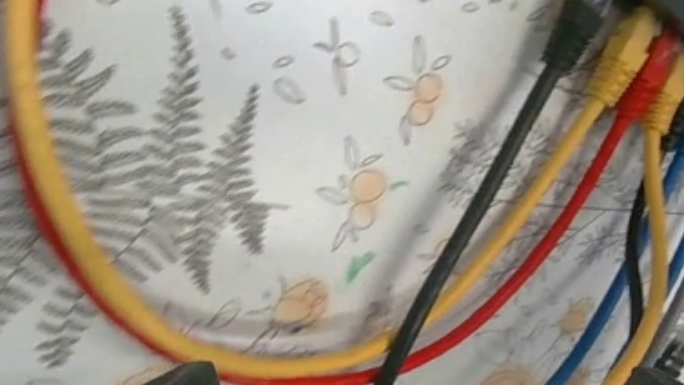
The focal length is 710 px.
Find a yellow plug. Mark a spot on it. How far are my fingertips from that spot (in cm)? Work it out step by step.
Where the fingertips would meet: pixel (420, 383), depth ≈ 14.9 cm
Yellow plug: pixel (625, 55), depth ≈ 24.9 cm
Forward = object depth - fingertip depth = 24.9 - 14.9 = 10.0 cm
Right of the fingertips ≈ 7.1 cm
Down from the fingertips ≈ -10.3 cm
Distance = sqrt(forward^2 + right^2 + down^2) = sqrt(10.0^2 + 7.1^2 + (-10.3)^2) = 16.0 cm
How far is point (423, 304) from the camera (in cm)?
24.0
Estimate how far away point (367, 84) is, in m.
0.214
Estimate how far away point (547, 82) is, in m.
0.231
